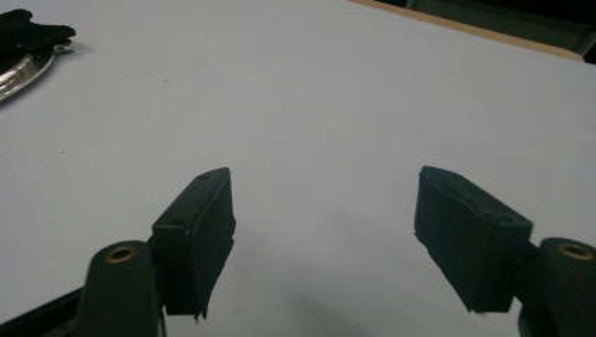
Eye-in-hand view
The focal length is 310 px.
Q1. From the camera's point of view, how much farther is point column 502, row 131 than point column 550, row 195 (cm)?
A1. 4.4 centimetres.

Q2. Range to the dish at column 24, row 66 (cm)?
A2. 21.9 centimetres.

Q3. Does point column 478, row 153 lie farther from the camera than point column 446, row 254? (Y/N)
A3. Y.

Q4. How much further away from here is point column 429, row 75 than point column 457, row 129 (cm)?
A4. 5.5 centimetres.

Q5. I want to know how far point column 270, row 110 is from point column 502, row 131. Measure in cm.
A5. 18.0 centimetres.

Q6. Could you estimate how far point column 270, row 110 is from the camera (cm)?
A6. 22.5 centimetres.

